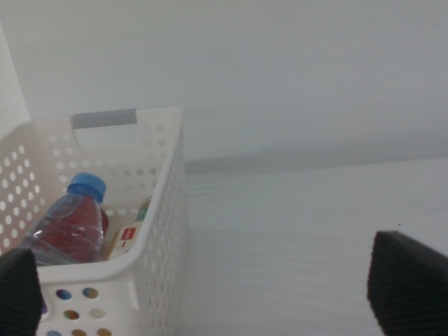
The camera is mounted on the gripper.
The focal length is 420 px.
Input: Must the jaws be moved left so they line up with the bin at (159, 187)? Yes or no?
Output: yes
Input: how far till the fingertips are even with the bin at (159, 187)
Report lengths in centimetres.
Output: 15.4
